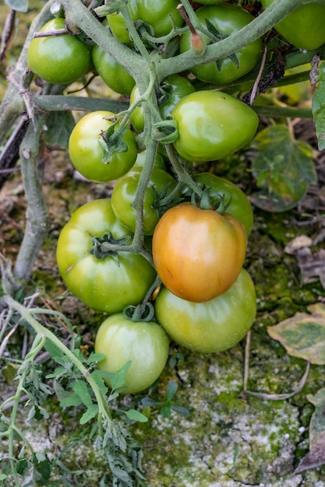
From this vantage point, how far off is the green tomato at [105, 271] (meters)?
0.550

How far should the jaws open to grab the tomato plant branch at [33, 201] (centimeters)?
1.4

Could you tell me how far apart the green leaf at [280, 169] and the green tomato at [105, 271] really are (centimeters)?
21.7

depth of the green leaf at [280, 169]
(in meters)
0.683

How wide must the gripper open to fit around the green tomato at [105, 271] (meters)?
0.078

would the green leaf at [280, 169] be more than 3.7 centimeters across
Yes

